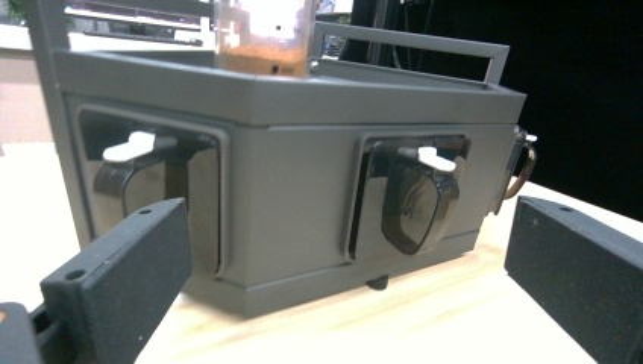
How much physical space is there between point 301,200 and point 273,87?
2.66 inches

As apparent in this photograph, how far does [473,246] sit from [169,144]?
27.9 cm

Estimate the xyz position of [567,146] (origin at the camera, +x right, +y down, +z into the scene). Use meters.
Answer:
(0.671, -0.099, 0.890)

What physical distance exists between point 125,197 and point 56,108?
0.287 ft

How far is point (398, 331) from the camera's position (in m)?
0.221

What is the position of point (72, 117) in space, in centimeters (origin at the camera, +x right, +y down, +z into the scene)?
(-15.0, -3.9, 19.6)

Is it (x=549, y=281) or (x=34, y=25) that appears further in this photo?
(x=34, y=25)

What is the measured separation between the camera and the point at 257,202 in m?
0.181

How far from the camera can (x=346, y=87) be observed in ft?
0.595

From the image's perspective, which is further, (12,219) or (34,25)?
(12,219)

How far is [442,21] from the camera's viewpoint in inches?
48.65

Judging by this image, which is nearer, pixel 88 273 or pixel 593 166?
pixel 88 273

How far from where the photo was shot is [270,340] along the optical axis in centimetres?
20.1

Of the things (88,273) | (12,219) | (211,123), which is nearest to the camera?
(88,273)

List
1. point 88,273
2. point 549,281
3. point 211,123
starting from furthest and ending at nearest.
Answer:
point 211,123, point 549,281, point 88,273

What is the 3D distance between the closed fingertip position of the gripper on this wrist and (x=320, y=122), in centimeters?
8.1

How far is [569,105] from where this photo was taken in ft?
2.915

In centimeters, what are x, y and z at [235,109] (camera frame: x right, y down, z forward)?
(-4.3, -3.6, 16.4)

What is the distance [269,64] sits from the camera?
0.214m

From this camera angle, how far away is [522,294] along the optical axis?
27.4 centimetres

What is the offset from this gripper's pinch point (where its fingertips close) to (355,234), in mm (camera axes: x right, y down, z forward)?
(13, 27, 107)

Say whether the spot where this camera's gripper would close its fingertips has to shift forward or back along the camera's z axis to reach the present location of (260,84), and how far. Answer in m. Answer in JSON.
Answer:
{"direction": "forward", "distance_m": 0.045}

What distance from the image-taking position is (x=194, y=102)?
0.170m

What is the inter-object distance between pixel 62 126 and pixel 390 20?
136.8 centimetres

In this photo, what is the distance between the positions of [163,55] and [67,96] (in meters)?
0.086

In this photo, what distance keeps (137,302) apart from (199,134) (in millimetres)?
115

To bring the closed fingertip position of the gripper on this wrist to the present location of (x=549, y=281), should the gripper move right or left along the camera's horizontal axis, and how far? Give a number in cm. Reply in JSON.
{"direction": "right", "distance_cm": 4.8}
